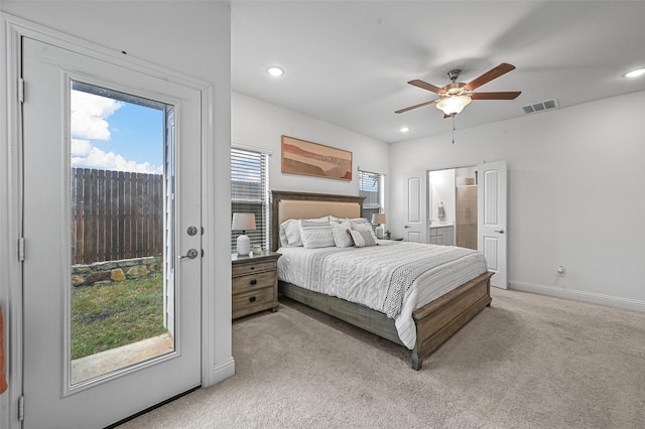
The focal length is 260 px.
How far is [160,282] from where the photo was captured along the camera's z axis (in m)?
1.73

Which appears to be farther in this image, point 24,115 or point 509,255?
point 509,255

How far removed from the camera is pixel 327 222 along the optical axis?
4.01 m

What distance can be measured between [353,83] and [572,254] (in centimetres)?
403

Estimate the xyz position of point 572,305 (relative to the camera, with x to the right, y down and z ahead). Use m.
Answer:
(3.38, 1.23, 3.58)

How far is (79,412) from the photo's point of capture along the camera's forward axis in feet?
4.64

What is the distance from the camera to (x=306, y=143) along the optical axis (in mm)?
4469

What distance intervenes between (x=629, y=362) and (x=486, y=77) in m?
2.70

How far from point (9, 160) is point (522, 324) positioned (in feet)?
14.1

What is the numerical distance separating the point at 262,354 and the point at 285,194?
2348mm

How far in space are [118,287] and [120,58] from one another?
52.7 inches

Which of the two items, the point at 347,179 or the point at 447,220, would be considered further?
the point at 447,220

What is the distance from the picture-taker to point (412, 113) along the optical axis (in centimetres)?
426

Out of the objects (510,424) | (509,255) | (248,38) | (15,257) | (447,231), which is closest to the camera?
(15,257)

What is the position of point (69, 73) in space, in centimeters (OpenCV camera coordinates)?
(-133, -74, 138)

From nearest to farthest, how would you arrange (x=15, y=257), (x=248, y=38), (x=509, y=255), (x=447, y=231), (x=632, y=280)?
(x=15, y=257) → (x=248, y=38) → (x=632, y=280) → (x=509, y=255) → (x=447, y=231)

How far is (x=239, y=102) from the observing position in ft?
11.8

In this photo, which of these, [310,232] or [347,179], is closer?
[310,232]

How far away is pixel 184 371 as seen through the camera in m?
1.78

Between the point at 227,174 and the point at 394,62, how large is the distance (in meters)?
2.15

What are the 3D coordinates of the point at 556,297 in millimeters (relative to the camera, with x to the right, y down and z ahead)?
(3506, 1244, 3963)

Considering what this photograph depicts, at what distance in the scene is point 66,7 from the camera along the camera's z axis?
54.1 inches

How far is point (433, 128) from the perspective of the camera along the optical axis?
5.00 meters
